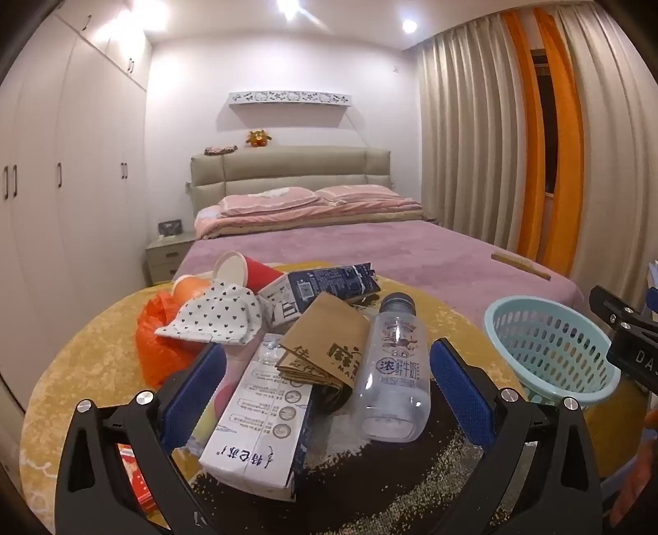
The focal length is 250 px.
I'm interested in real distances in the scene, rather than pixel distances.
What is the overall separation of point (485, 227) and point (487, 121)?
3.049 feet

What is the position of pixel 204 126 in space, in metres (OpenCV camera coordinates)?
(-1.112, -1.297, 1.782)

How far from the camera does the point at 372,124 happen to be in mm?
2266

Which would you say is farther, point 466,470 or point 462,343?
point 462,343

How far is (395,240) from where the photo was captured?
130.5 cm

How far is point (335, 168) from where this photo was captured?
215.2cm

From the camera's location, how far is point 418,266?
0.95 m

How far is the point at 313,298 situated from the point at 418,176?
9.243ft

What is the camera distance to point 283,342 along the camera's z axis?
0.15 m

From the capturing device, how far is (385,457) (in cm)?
13.5

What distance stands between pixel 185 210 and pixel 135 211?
50.3cm

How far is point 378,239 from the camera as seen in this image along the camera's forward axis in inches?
52.30

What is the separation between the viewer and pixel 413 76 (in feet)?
7.12

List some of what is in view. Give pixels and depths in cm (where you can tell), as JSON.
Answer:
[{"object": "basket", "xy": [551, 350]}, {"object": "dark blue carton", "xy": [329, 283], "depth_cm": 22.6}, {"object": "white milk carton", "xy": [258, 424], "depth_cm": 13.0}, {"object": "round yellow-covered table", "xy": [82, 362]}, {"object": "clear plastic bottle", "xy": [393, 370]}, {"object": "orange plastic bag", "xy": [161, 342], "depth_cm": 16.7}]

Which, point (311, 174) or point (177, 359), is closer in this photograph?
point (177, 359)

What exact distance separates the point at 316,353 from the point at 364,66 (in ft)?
9.51

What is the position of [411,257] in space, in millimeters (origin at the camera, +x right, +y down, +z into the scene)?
(350, -67, 1053)

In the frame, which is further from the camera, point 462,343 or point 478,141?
point 478,141
